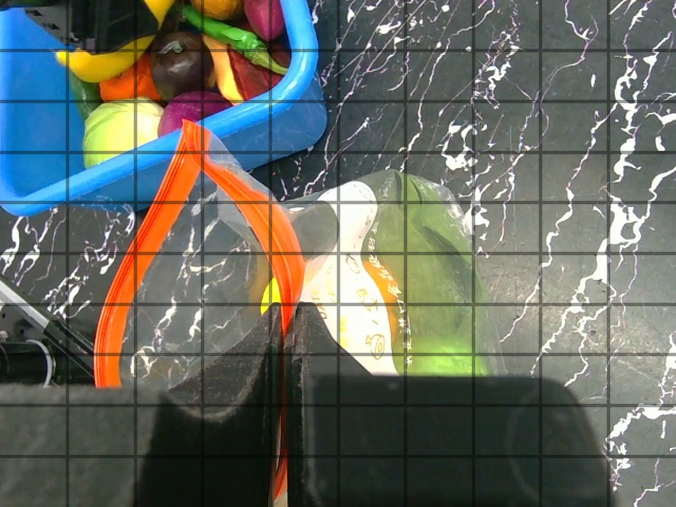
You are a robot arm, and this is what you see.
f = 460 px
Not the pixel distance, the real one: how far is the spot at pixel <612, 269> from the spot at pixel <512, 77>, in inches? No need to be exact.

~7 in.

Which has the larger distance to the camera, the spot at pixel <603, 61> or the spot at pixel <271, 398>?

The spot at pixel <603, 61>.

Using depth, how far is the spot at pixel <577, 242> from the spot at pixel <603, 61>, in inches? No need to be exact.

~6 in.

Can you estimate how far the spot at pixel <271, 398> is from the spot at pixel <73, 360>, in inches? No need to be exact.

~18 in.

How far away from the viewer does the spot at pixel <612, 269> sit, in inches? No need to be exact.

~13 in.

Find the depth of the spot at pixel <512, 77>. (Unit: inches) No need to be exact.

~15 in.

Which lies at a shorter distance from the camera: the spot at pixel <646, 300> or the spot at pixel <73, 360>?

The spot at pixel <646, 300>.

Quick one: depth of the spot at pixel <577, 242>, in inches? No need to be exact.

~14 in.

